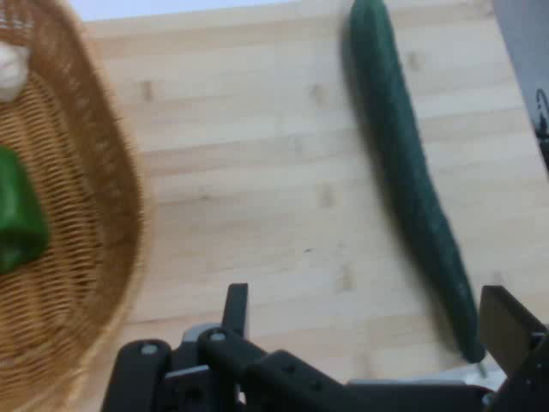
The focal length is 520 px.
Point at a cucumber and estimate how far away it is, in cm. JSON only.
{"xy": [410, 171], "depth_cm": 41.9}
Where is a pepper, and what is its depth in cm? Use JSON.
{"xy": [17, 218], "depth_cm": 35.1}
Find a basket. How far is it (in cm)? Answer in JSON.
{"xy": [94, 249], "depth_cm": 41.0}
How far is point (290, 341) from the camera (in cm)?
40.8
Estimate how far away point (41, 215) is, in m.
0.392
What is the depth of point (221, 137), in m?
0.458
